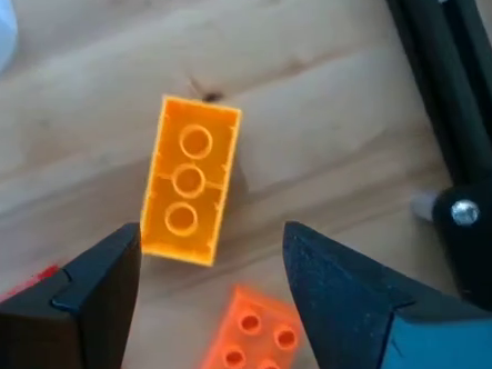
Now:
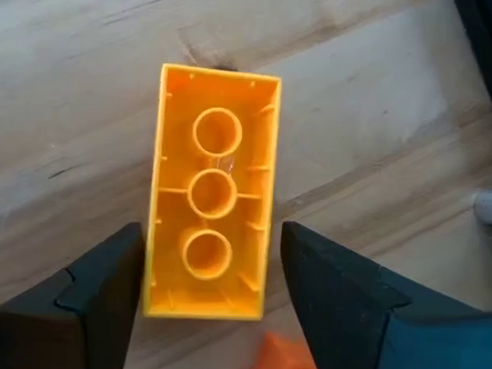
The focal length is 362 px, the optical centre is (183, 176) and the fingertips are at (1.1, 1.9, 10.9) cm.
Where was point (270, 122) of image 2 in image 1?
[231, 138]
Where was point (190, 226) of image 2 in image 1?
[173, 200]
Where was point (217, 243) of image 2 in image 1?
[189, 214]
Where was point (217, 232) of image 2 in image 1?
[190, 207]
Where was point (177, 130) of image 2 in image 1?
[170, 138]
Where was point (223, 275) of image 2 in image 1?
[191, 235]
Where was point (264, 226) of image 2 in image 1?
[220, 206]
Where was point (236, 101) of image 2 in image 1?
[210, 123]
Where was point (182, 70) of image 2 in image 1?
[176, 101]
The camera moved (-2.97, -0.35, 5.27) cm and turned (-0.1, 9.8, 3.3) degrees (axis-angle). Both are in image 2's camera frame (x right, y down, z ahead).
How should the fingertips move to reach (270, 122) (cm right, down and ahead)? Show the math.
Same point in image 1: (231, 138)
Lens distortion: small
With the camera's turn undone = (231, 138) rotated by (0.1, -9.8, -3.3) degrees = (167, 137)
Parallax in x = 167 - 270 = -103 px
Pixels from centre = 167 - 183 = -16 px
Depth = (focal length * move right - pixels from centre * move ahead) / parallax = (362 * (-2.97) - (-16) * 5.27) / (-103) = (-1075.14 - (-84.32)) / (-103) = -990.82 / (-103) = 9.6 cm
Right of the camera = (x - centre x) * depth / focal length = (270 - 183) * 9.6 / 362 = 2.3 cm
Down from the camera = (y - centre y) * depth / focal length = (122 - 176) * 9.6 / 362 = -1.4 cm
From the fingertips = (right, down, depth) - fingertips = (2.3, -1.4, 9.6) - (1.1, 1.9, 10.9) = (1.2, -3.3, -1.3) cm
Between the fingers? no
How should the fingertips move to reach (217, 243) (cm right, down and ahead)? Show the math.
Same point in image 1: (189, 214)
Lens distortion: small
With the camera's turn undone = (189, 214) rotated by (0.1, -9.8, -3.3) degrees = (129, 215)
Parallax in x = 129 - 217 = -88 px
Pixels from centre = 129 - 183 = -54 px
Depth = (focal length * move right - pixels from centre * move ahead) / parallax = (362 * (-2.97) - (-54) * 5.27) / (-88) = (-1075.14 - (-284.58)) / (-88) = -790.56 / (-88) = 9.0 cm
Right of the camera = (x - centre x) * depth / focal length = (217 - 183) * 9.0 / 362 = 0.8 cm
Down from the camera = (y - centre y) * depth / focal length = (243 - 176) * 9.0 / 362 = 1.7 cm
From the fingertips = (right, down, depth) - fingertips = (0.8, 1.7, 9.0) - (1.1, 1.9, 10.9) = (-0.3, -0.2, -1.9) cm
Between the fingers? yes
